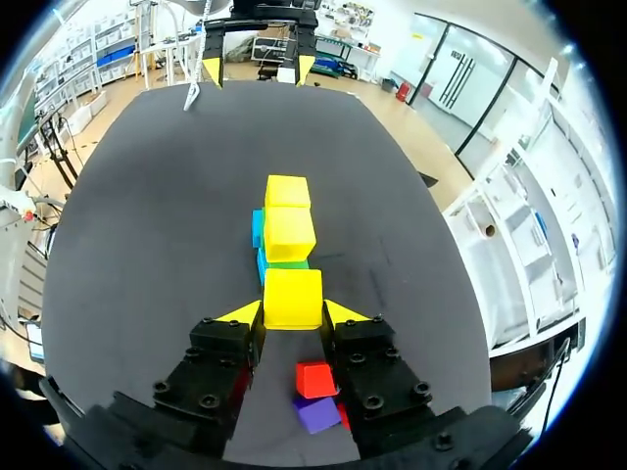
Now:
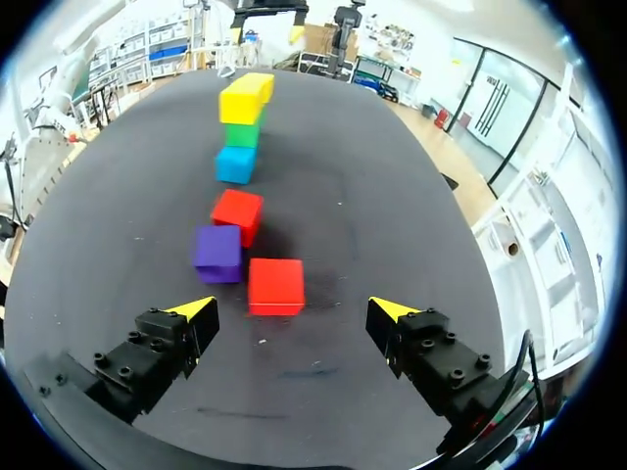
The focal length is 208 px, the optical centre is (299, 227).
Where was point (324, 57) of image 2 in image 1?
[281, 41]
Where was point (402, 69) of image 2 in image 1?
[360, 45]
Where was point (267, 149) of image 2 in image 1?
hidden
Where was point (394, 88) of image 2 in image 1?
[352, 65]
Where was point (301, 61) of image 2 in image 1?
[255, 46]
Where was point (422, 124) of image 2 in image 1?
[382, 98]
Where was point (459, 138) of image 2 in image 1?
[422, 109]
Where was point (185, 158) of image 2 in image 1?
[204, 292]
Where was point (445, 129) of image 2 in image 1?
[407, 102]
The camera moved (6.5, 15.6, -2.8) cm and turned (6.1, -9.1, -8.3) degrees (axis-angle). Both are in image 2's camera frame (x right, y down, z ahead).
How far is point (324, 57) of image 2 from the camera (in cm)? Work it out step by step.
In image 1: (281, 41)
Lens distortion: too large to triangulate
Depth ≈ 268.9 cm
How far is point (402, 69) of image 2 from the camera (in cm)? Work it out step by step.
In image 1: (360, 45)
Lens distortion: too large to triangulate
Depth ≈ 308.0 cm
